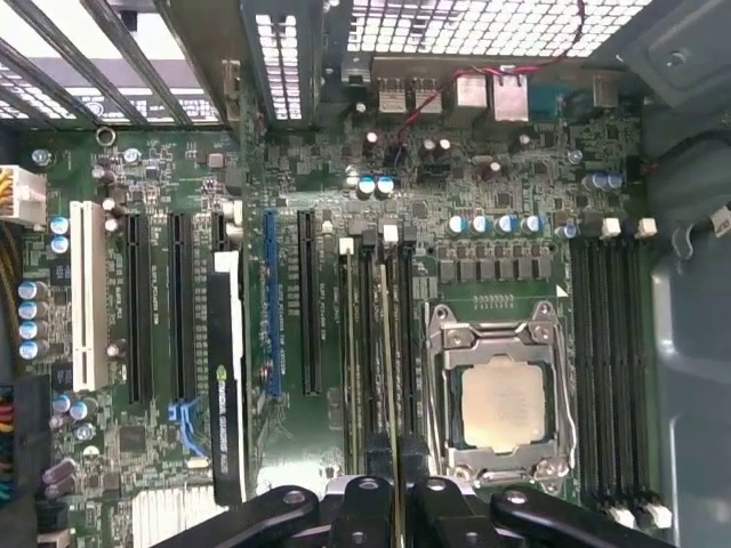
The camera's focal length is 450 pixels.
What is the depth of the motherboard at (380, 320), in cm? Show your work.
Real span ≈ 26.8 cm
Edge pixels: (36, 343), (576, 308)
Apparent span = √((576 - 36)² + (343 - 308)²) = 541 px
Distance from the camera = focal length · real span / apparent span = 450 · 26.8 / 541 = 22.3 cm
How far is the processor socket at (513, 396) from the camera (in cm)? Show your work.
Real span ≈ 6.9 cm
Edge pixels: (438, 402), (568, 393)
Apparent span = √((568 - 438)² + (402 - 393)²) = 130 px
Distance from the camera = focal length · real span / apparent span = 450 · 6.9 / 130 = 23.9 cm
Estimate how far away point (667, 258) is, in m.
0.24
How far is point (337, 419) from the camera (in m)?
0.23
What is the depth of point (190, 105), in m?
0.20
